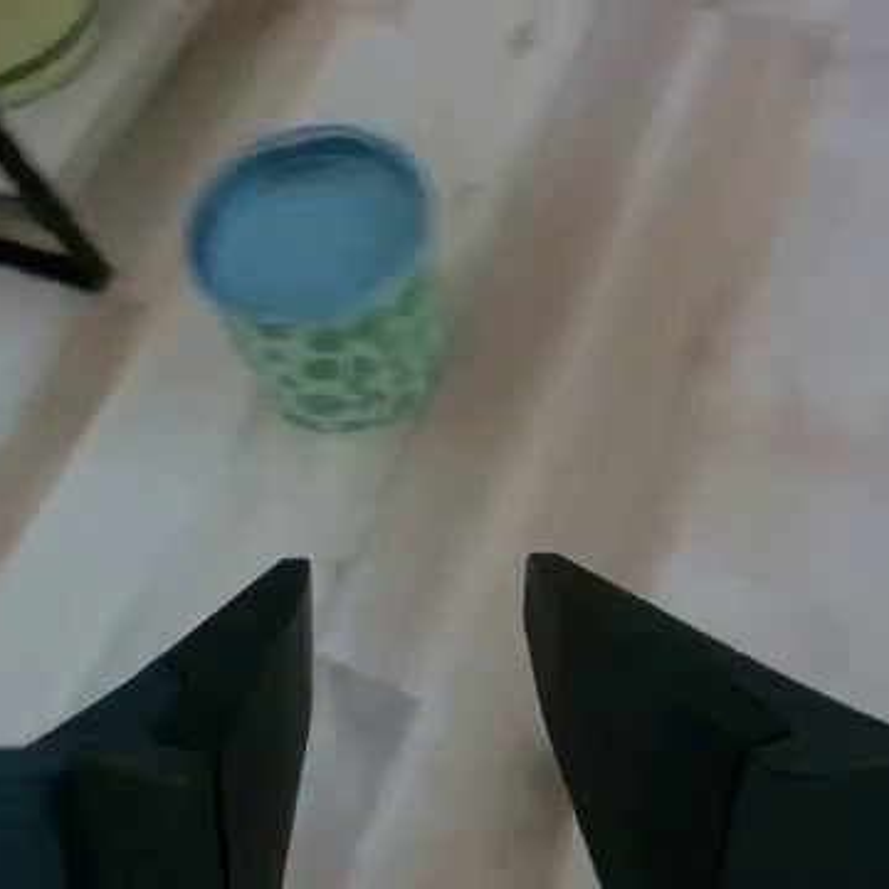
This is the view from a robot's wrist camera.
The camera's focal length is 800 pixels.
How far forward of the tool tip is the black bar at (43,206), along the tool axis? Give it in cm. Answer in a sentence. The fingertips would come level with the black bar at (43,206) after a forward move of 15.9 cm.
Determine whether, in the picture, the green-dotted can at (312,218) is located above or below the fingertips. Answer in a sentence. The green-dotted can at (312,218) appears above the fingertips in the picture.
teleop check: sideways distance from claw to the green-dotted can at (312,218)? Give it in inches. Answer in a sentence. The lateral move that lines the hand up with the green-dotted can at (312,218) is 0.7 in left.
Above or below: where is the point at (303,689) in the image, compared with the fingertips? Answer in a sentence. The point at (303,689) appears below the fingertips in the image.
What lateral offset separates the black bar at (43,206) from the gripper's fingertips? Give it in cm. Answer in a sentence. The lateral shift required before the jaws line up with the black bar at (43,206) is 10.3 cm left.
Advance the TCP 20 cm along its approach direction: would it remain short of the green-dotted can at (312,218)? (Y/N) N
